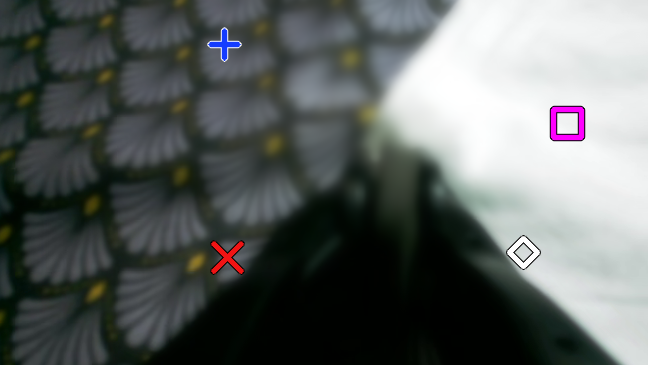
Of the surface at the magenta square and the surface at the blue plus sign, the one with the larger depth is the surface at the blue plus sign.
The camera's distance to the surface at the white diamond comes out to 10.1 centimetres.
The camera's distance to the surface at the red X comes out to 11.2 centimetres.
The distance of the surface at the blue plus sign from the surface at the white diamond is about 10.7 centimetres.
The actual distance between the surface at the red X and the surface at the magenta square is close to 9.3 centimetres.
